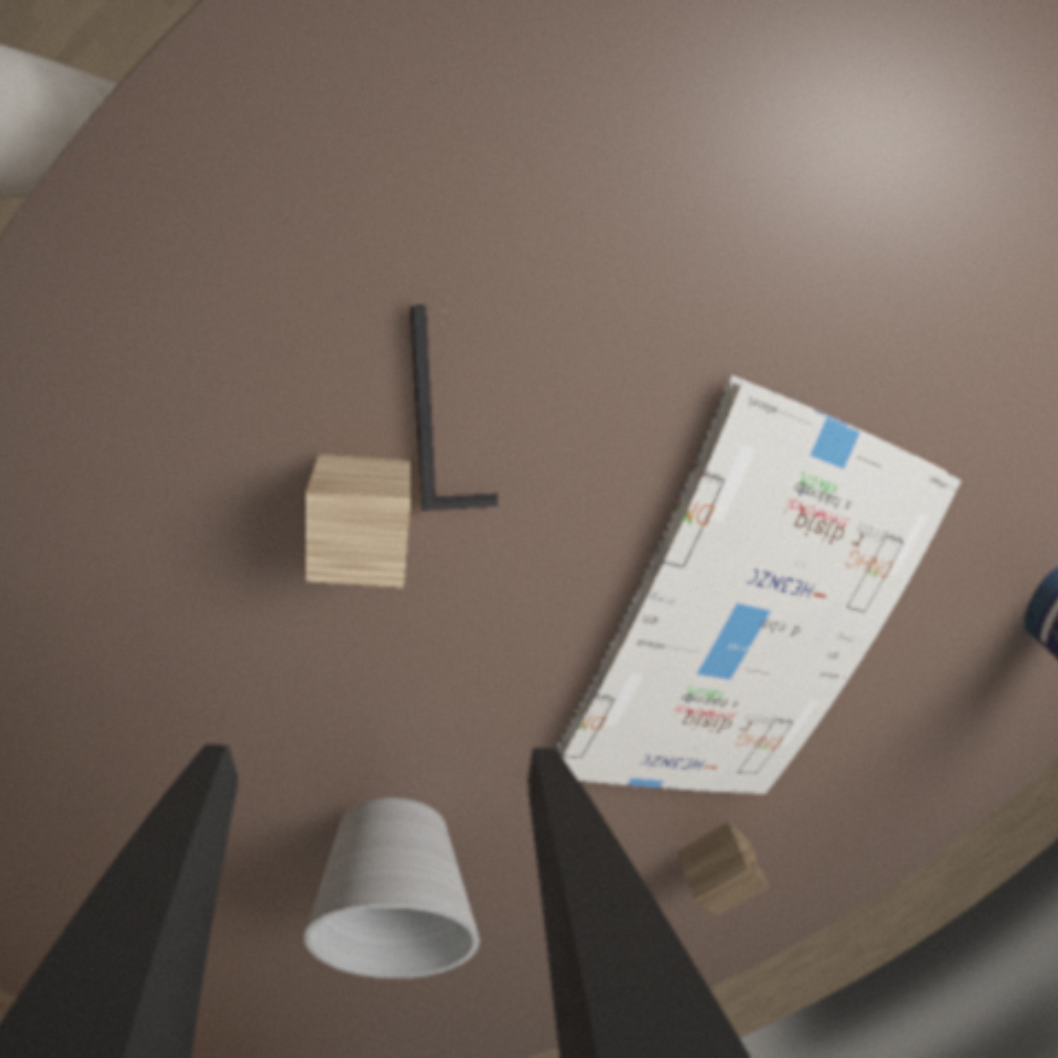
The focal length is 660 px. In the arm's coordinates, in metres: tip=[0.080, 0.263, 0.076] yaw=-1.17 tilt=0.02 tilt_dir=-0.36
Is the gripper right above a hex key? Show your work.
Hex key: pixel (426, 424)
Going straight down, the gripper lands at: (389, 547)
Error right in the picture ≈ 0.014 m
Error up in the picture ≈ 0.035 m
Picture right, in the arm's axes = (cos(yaw), sin(yaw)) = (cos(-1.17), sin(-1.17)) = (0.390, -0.921)
Picture up, in the arm's axes = (-sin(yaw), cos(yaw)) = (0.921, 0.390)
Move = error right × picture right + error up × picture up = 0.014 × (0.390, -0.921) + 0.035 × (0.921, 0.390) = (0.038, 0.001) m
Target = tip + move = (0.080, 0.263) + (0.038, 0.001) = (0.118, 0.264) m
Distance to move = √(0.038² + 0.001²) = 0.038 m
Lined up (within 0.02 m)? 0.038 ≥ 0.02, so no
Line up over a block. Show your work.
Block: pixel (358, 521)
Going straight down, the gripper lands at: (389, 547)
Error right in the picture ≈ -0.011 m
Error up in the picture ≈ 0.011 m
Picture right, in the arm's axes = (cos(yaw), sin(yaw)) = (cos(-1.17), sin(-1.17)) = (0.390, -0.921)
Picture up, in the arm's axes = (-sin(yaw), cos(yaw)) = (0.921, 0.390)
Move = error right × picture right + error up × picture up = -0.011 × (0.390, -0.921) + 0.011 × (0.921, 0.390) = (0.006, 0.014) m
Target = tip + move = (0.080, 0.263) + (0.006, 0.014) = (0.086, 0.277) m
Distance to move = √(0.006² + 0.014²) = 0.015 m
Lined up already (within 0.02 m)? 0.015 < 0.02, so yes
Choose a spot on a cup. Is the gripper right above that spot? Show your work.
Cup: pixel (391, 871)
Going straight down, the gripper lands at: (389, 547)
Error right in the picture ≈ -0.005 m
Error up in the picture ≈ -0.172 m
Picture right, in the arm's axes = (cos(yaw), sin(yaw)) = (cos(-1.17), sin(-1.17)) = (0.390, -0.921)
Picture up, in the arm's axes = (-sin(yaw), cos(yaw)) = (0.921, 0.390)
Move = error right × picture right + error up × picture up = -0.005 × (0.390, -0.921) + (-0.172) × (0.921, 0.390) = (-0.160, -0.062) m
Target = tip + move = (0.080, 0.263) + (-0.160, -0.062) = (-0.080, 0.201) m
Distance to move = √((-0.160)² + (-0.062)²) = 0.172 m
Lined up (within 0.02 m)? 0.172 ≥ 0.02, so no
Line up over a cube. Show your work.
Cube: pixel (721, 869)
Going straight down, the gripper lands at: (389, 547)
Error right in the picture ≈ 0.201 m
Error up in the picture ≈ -0.244 m
Picture right, in the arm's axes = (cos(yaw), sin(yaw)) = (cos(-1.17), sin(-1.17)) = (0.390, -0.921)
Picture up, in the arm's axes = (-sin(yaw), cos(yaw)) = (0.921, 0.390)
Move = error right × picture right + error up × picture up = 0.201 × (0.390, -0.921) + (-0.244) × (0.921, 0.390) = (-0.146, -0.280) m
Target = tip + move = (0.080, 0.263) + (-0.146, -0.280) = (-0.066, -0.017) m
Distance to move = √((-0.146)² + (-0.280)²) = 0.316 m
Lined up already (within 0.02 m)? 0.316 ≥ 0.02, so no
